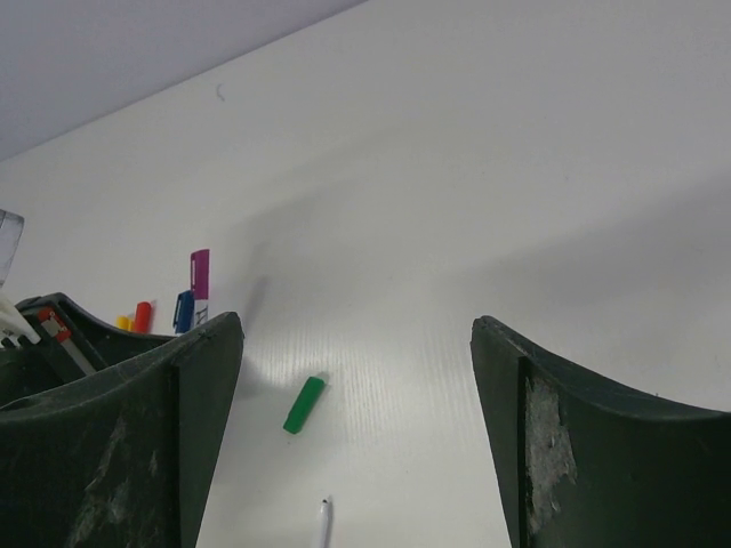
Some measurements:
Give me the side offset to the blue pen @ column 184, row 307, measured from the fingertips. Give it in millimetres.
166 to the left
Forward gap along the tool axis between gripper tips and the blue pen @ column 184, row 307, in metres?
0.146
